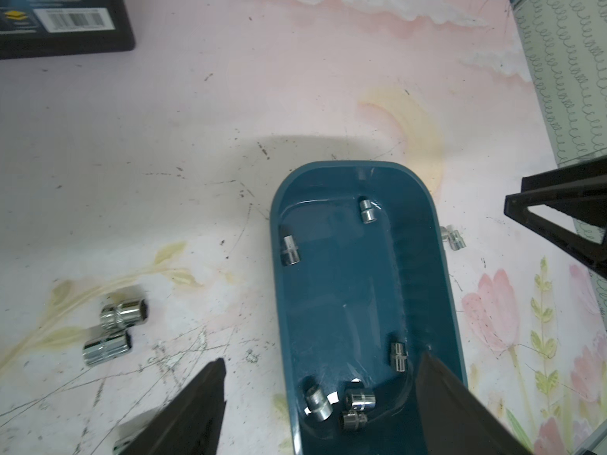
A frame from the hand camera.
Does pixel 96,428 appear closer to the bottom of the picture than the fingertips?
yes

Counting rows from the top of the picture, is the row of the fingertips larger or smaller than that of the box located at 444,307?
larger

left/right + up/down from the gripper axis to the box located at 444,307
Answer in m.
0.118 m right / 0.092 m down

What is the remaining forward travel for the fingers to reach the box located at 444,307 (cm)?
around 13.2 cm

